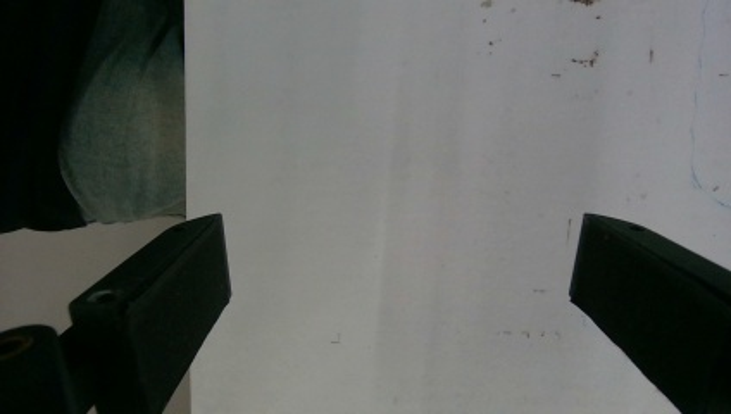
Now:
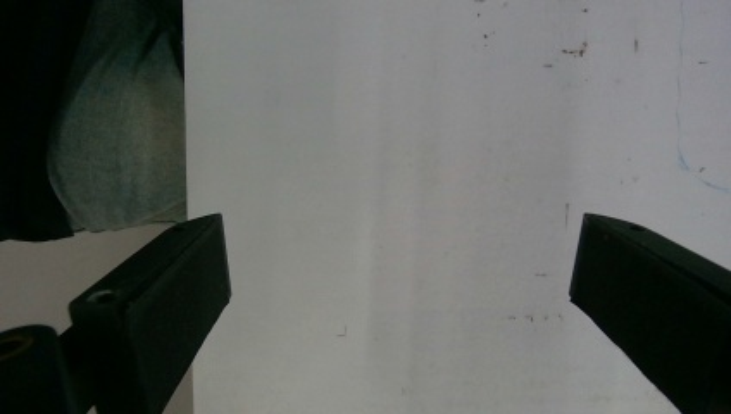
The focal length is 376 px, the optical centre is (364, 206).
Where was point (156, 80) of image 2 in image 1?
[164, 76]
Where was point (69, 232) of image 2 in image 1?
[82, 222]
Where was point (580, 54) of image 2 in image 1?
[590, 64]
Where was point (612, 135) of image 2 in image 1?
[621, 150]
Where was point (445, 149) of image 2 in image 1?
[445, 159]
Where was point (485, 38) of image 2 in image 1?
[490, 46]
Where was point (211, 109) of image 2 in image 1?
[211, 113]
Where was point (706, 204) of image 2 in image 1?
[718, 225]
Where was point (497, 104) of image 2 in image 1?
[500, 114]
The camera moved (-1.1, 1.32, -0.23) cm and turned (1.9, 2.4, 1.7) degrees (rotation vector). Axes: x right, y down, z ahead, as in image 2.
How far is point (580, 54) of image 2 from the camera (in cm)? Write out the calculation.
In image 1: (590, 64)
Lens distortion: small
With the camera's turn undone = (590, 64) rotated by (-1.9, -2.4, -1.7) degrees = (563, 75)
Disparity in y = 75 - 54 = 21 px
Pixels from centre = 75 - 206 = -131 px
Depth = (focal length * move down - pixels from centre * move ahead) / disparity = (376 * 1.32 - (-131) * (-0.23)) / 21 = (496.32 - 30.13) / 21 = 466.19 / 21 = 22.2 cm
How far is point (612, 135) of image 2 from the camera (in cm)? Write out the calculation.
In image 1: (621, 150)
Lens distortion: small
With the camera's turn undone = (621, 150) rotated by (-1.9, -2.4, -1.7) degrees = (596, 157)
Disparity in y = 157 - 135 = 22 px
Pixels from centre = 157 - 206 = -49 px
Depth = (focal length * move down - pixels from centre * move ahead) / disparity = (376 * 1.32 - (-49) * (-0.23)) / 22 = (496.32 - 11.27) / 22 = 485.05 / 22 = 22.0 cm
